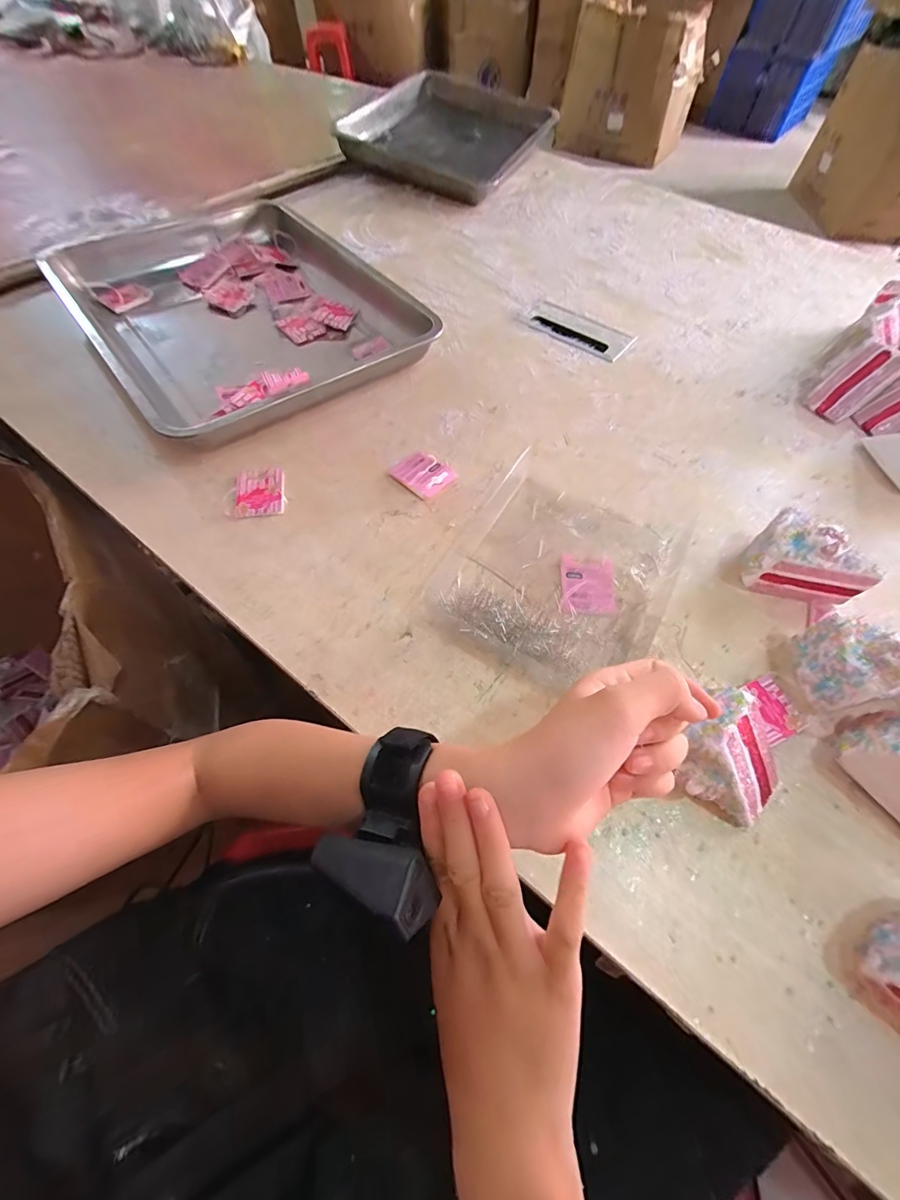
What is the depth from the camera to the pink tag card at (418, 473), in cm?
43.5
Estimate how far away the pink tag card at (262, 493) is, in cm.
42.0
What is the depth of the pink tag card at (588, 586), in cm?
37.7
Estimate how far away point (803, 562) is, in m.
0.335
